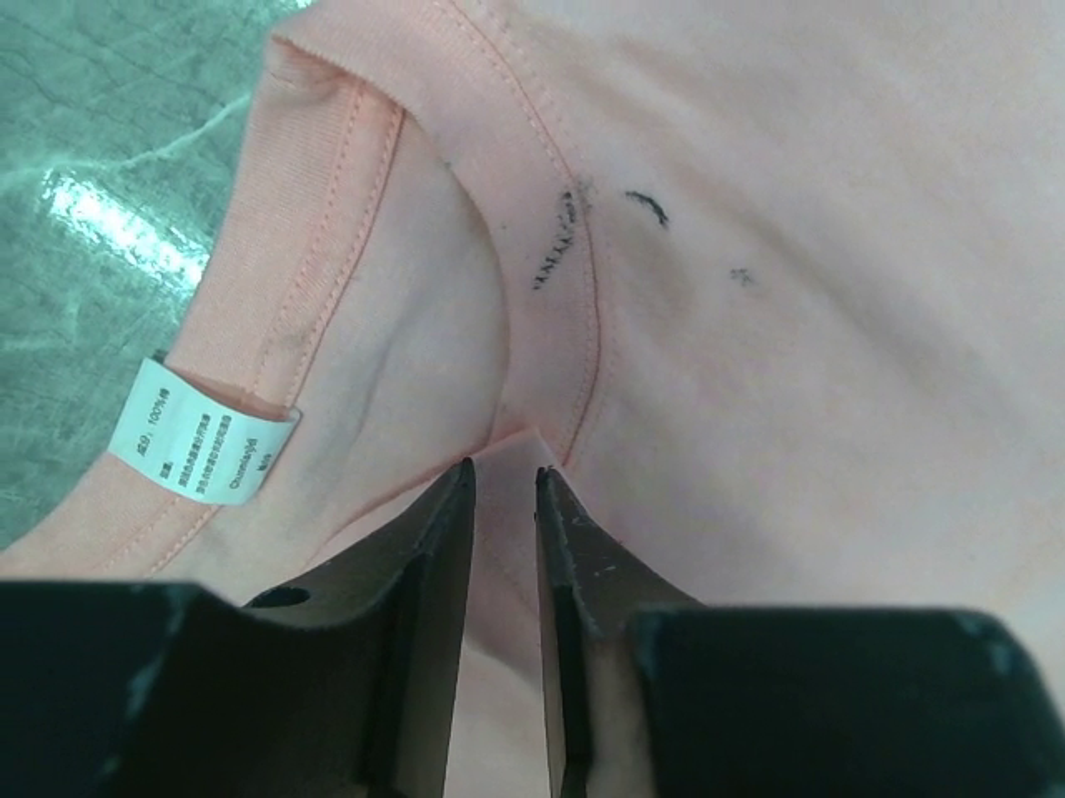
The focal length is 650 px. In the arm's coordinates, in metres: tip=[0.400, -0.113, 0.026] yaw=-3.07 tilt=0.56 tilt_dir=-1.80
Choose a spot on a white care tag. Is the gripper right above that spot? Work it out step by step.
White care tag: at (200, 436)
Spot straight below the gripper: (498, 461)
Offset right in the image ≈ -0.066 m
Offset up in the image ≈ 0.013 m
Image right, in the arm's axes = (cos(yaw), sin(yaw)) = (cos(-3.07), sin(-3.07)) = (-0.997, -0.072)
Image up, in the arm's axes = (-sin(yaw), cos(yaw)) = (0.072, -0.997)
Move = offset right × image right + offset up × image up = -0.066 × (-0.997, -0.072) + 0.013 × (0.072, -0.997) = (0.067, -0.008) m
New position = tip + move = (0.400, -0.113) + (0.067, -0.008) = (0.467, -0.121) m
Distance to move = √(0.067² + (-0.008)²) = 0.067 m
Lined up (within 0.02 m)? 0.067 ≥ 0.02, so no
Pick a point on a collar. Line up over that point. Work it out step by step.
Collar: at (533, 200)
Spot straight below the gripper: (498, 461)
Offset right in the image ≈ 0.007 m
Offset up in the image ≈ 0.062 m
Image right, in the arm's axes = (cos(yaw), sin(yaw)) = (cos(-3.07), sin(-3.07)) = (-0.997, -0.072)
Image up, in the arm's axes = (-sin(yaw), cos(yaw)) = (0.072, -0.997)
Move = offset right × image right + offset up × image up = 0.007 × (-0.997, -0.072) + 0.062 × (0.072, -0.997) = (-0.003, -0.062) m
New position = tip + move = (0.400, -0.113) + (-0.003, -0.062) = (0.397, -0.175) m
Distance to move = √((-0.003)² + (-0.062)²) = 0.062 m
Already lined up (within 0.02 m)? 0.062 ≥ 0.02, so no
